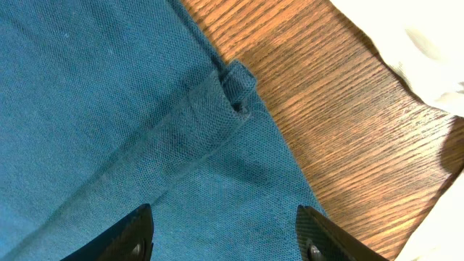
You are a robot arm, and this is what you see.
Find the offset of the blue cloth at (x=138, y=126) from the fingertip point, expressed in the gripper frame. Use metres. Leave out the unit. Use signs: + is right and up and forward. (-0.050, +0.020, +0.045)
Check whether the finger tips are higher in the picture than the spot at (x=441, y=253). yes
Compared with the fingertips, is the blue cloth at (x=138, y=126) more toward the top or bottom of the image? top
